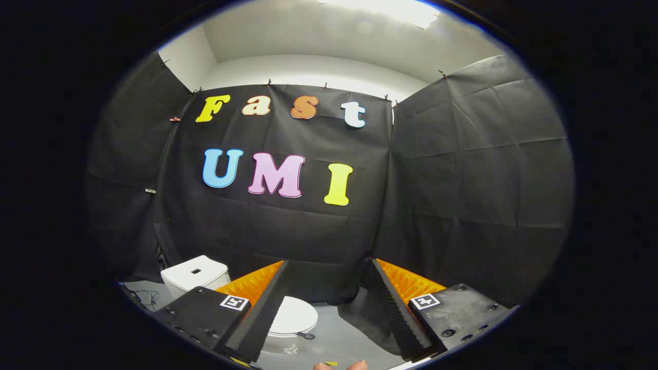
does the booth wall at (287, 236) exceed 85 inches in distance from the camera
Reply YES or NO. NO
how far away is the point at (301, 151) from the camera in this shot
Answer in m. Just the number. 1.121
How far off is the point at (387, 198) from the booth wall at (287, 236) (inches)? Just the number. 29.8
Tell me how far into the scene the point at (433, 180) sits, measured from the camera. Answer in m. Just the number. 0.758
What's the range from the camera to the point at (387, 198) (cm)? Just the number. 112.0
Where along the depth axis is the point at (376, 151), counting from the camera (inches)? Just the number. 46.6
